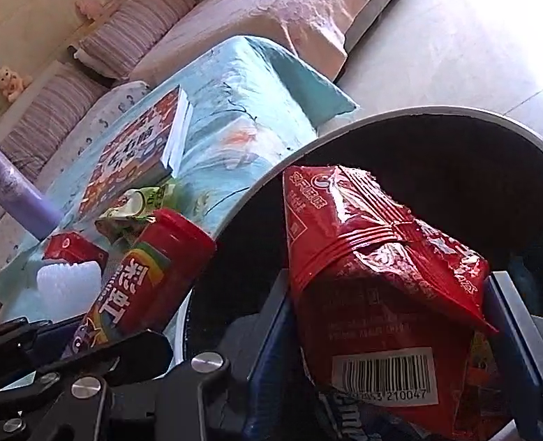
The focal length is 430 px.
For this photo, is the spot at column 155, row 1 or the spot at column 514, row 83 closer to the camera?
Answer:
the spot at column 514, row 83
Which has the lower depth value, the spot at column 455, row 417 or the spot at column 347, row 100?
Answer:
the spot at column 455, row 417
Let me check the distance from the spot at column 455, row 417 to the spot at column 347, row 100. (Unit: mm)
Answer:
about 749 mm
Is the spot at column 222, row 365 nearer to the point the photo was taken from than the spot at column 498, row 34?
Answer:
yes
